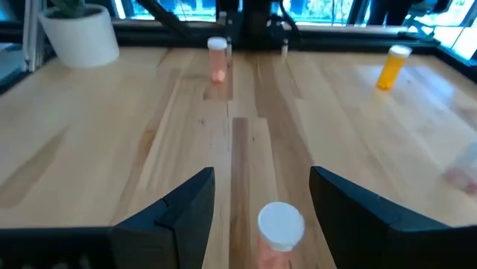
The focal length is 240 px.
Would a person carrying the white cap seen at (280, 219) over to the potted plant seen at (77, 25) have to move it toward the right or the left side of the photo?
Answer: left
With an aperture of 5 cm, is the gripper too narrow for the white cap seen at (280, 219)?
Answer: nope
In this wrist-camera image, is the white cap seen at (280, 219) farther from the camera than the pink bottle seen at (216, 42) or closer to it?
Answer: closer
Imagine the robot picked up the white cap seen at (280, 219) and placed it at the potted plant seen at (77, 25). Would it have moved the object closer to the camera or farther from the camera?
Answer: farther
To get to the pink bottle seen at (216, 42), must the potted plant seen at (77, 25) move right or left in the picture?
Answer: right
